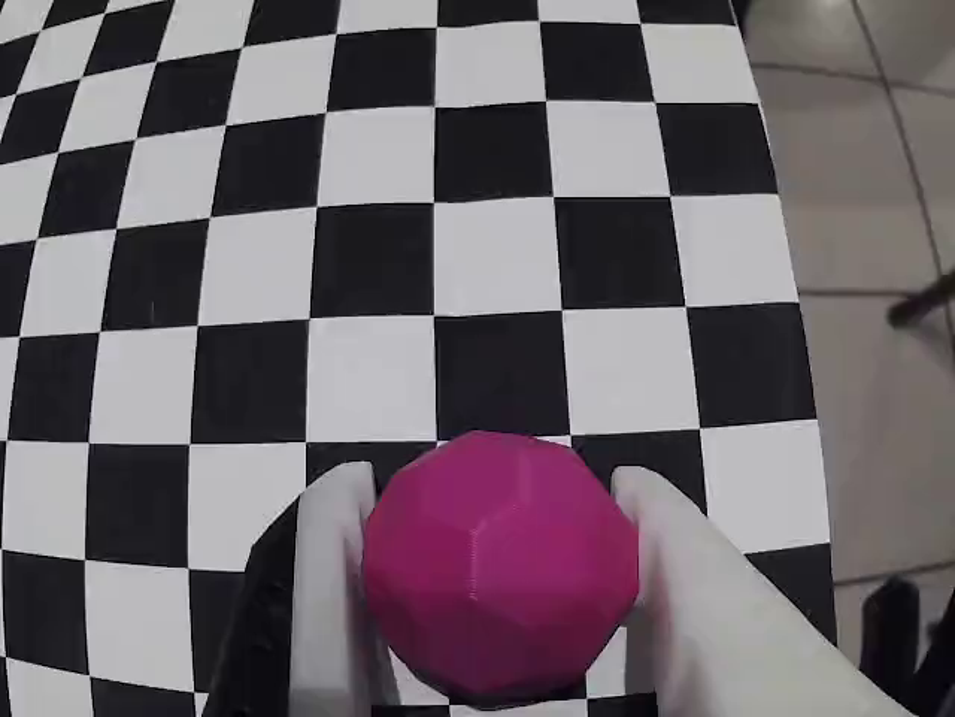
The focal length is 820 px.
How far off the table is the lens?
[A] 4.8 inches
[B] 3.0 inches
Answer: [A] 4.8 inches
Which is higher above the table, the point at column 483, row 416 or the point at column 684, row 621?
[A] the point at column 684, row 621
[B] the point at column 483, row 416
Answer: [A] the point at column 684, row 621
